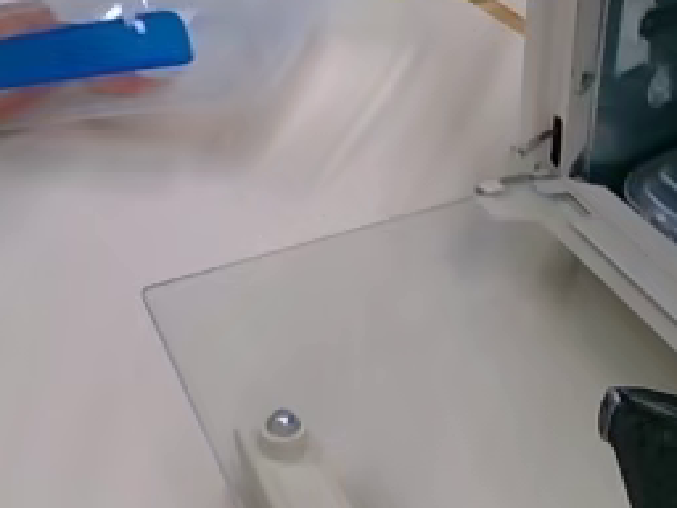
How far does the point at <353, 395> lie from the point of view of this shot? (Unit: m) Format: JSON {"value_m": 0.330}
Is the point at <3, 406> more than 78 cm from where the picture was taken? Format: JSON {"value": false}
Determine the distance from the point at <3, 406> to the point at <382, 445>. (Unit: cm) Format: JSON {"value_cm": 12.7}
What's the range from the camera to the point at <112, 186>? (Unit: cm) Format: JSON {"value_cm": 44.2}
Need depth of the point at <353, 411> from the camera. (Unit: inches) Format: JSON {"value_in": 12.8}
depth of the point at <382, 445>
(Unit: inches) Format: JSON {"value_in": 12.3}
